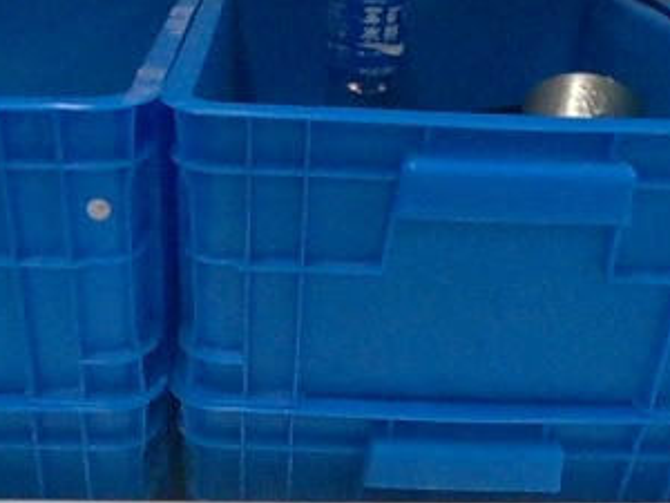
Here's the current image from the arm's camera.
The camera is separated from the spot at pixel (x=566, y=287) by 44.5 centimeters.
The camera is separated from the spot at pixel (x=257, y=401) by 46.3 centimeters.
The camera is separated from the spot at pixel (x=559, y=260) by 43.8 centimeters.
